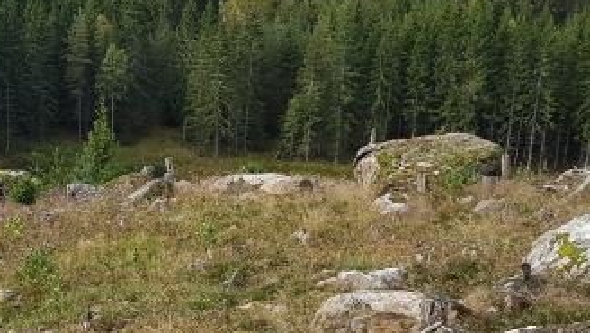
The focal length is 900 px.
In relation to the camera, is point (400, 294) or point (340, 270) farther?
point (340, 270)

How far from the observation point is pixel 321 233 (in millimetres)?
19543

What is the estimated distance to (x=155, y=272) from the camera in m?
16.8

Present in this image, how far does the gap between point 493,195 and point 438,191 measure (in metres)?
1.40

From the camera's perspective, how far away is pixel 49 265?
1696cm

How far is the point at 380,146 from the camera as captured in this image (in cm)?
3324

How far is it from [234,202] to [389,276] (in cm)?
919

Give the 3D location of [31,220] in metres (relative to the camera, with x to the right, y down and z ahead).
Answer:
(-6.57, 1.35, 21.95)

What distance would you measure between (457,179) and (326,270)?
9.26 meters

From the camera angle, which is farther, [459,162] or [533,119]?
[533,119]

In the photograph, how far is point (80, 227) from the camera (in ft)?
69.3

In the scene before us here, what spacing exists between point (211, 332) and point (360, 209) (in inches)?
379

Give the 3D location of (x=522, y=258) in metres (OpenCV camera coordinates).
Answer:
(4.10, 1.66, 16.52)

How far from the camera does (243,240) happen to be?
19340 millimetres

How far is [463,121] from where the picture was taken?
80.7 m

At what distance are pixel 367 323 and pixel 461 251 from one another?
5.48 metres

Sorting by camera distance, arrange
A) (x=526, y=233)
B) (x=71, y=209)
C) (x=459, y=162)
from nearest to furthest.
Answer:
(x=526, y=233) → (x=71, y=209) → (x=459, y=162)

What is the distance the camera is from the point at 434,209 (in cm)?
2128

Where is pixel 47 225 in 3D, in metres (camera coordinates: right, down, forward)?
(-5.98, 1.44, 21.33)

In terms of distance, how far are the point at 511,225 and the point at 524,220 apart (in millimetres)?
691

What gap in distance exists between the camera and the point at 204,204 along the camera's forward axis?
23.5 metres

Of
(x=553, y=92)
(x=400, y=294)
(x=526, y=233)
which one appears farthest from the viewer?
(x=553, y=92)
